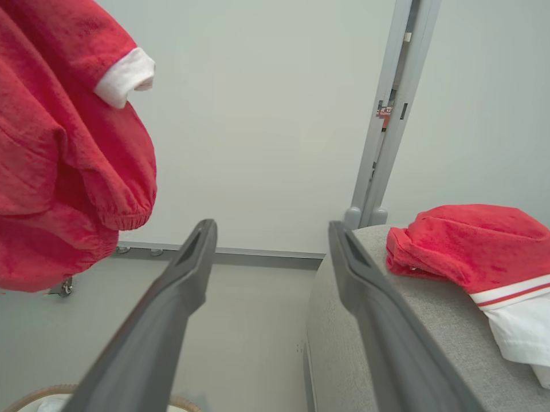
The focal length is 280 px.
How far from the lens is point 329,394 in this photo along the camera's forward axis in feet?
1.117

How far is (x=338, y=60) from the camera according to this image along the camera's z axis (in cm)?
53.6

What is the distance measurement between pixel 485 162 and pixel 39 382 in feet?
3.360

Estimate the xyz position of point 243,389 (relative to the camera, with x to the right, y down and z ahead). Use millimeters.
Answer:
(-63, 366, 552)

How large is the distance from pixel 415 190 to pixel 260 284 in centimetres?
46.1

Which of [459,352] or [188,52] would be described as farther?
[188,52]

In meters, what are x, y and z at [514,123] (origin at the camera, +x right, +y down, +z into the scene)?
(0.491, -0.168, 0.577)

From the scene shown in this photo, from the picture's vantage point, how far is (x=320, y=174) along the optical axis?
2.132 ft

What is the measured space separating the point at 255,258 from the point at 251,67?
19.24 inches

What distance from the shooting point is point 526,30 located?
1.657 ft

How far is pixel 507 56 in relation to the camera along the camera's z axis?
20.64 inches

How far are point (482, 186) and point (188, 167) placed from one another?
66.7cm

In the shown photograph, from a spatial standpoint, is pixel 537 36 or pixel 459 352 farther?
pixel 537 36

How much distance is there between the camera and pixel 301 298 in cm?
76.4

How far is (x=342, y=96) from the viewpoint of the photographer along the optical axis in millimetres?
568

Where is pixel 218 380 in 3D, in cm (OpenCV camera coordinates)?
(-11.4, 35.5, 56.2)

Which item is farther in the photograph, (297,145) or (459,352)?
(297,145)

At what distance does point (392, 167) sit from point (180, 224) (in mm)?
525

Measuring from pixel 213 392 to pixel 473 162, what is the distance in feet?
2.364

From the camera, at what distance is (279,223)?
71.1 centimetres

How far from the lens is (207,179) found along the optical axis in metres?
0.652
